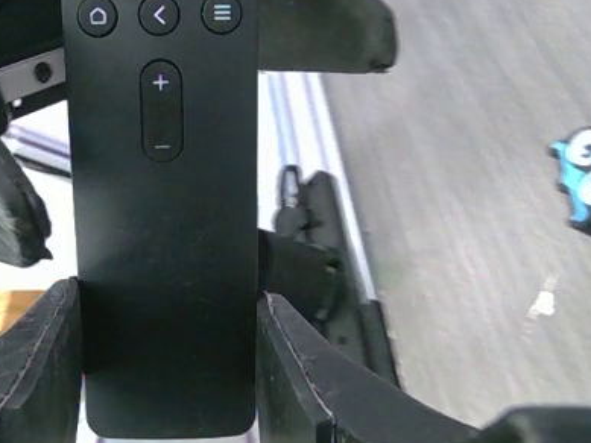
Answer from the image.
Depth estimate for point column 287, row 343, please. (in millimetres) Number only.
106

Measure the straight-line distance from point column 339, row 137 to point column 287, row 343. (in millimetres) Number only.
443

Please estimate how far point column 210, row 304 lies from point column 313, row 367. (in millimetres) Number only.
45

